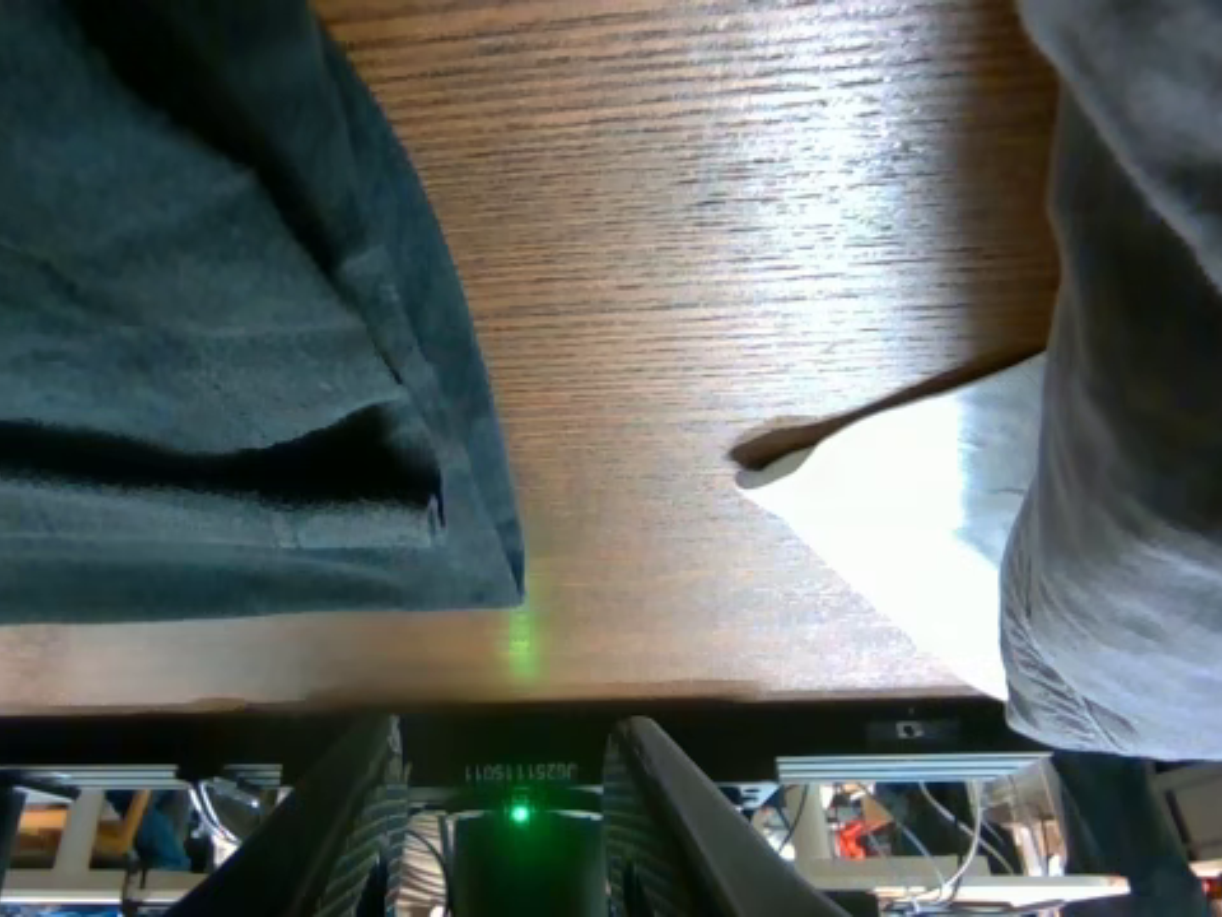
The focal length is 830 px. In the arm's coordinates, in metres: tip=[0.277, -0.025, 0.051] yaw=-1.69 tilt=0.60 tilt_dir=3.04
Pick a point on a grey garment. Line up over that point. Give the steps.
Grey garment: pixel (1162, 569)
Where the gripper would land: (500, 337)
Offset right in the picture ≈ 0.066 m
Offset up in the picture ≈ 0.024 m, after correcting for the viewing angle (in raw pixels, the point is below the landing spot)
Picture right, in the arm's axes = (cos(yaw), sin(yaw)) = (cos(-1.69), sin(-1.69)) = (-0.119, -0.993)
Picture up, in the arm's axes = (-sin(yaw), cos(yaw)) = (0.993, -0.119)
Move = offset right × picture right + offset up × picture up = 0.066 × (-0.119, -0.993) + 0.024 × (0.993, -0.119) = (0.016, -0.068) m
Target = tip + move = (0.277, -0.025) + (0.016, -0.068) = (0.293, -0.093) m
Distance to move = √(0.016² + (-0.068)²) = 0.070 m
Lined up already (within 0.02 m)? 0.070 ≥ 0.02, so no
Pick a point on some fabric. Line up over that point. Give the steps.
Fabric: pixel (64, 161)
Where the gripper would land: (500, 337)
Offset right in the picture ≈ -0.044 m
Offset up in the picture ≈ 0.044 m
Picture right, in the arm's axes = (cos(yaw), sin(yaw)) = (cos(-1.69), sin(-1.69)) = (-0.119, -0.993)
Picture up, in the arm's axes = (-sin(yaw), cos(yaw)) = (0.993, -0.119)
Move = offset right × picture right + offset up × picture up = -0.044 × (-0.119, -0.993) + 0.044 × (0.993, -0.119) = (0.049, 0.038) m
Target = tip + move = (0.277, -0.025) + (0.049, 0.038) = (0.326, 0.013) m
Distance to move = √(0.049² + 0.038²) = 0.062 m
Lined up already (within 0.02 m)? 0.062 ≥ 0.02, so no
